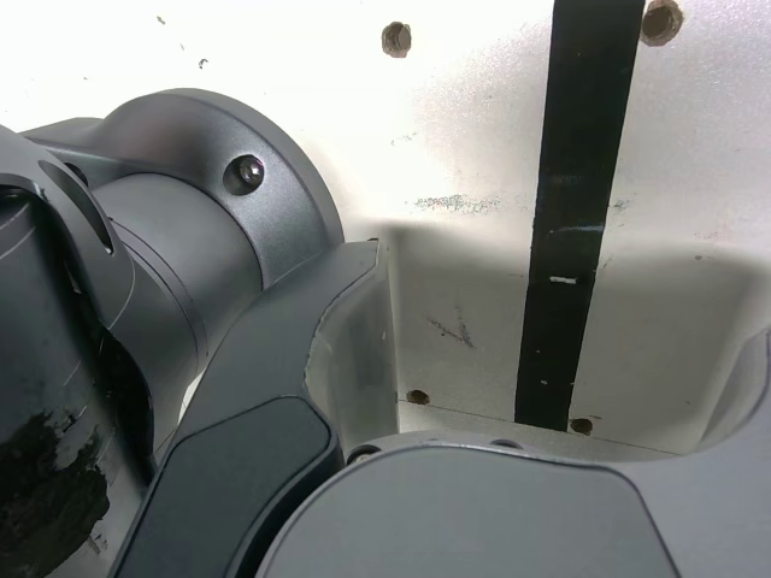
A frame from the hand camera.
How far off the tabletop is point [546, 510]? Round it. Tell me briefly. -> Its height is 10 centimeters.
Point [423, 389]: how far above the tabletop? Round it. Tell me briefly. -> Its height is 0 centimeters.
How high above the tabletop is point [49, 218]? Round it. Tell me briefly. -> It's 8 centimeters up.
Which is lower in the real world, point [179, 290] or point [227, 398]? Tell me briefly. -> It's point [179, 290].
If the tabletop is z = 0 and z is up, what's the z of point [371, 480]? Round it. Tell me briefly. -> Its height is 11 centimeters.
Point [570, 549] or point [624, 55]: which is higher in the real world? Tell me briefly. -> It's point [570, 549].
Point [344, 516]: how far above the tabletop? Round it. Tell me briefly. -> Its height is 11 centimeters.
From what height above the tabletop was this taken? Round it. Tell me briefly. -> It's 14 centimeters up.
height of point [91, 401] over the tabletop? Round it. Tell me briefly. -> It's 9 centimeters up.
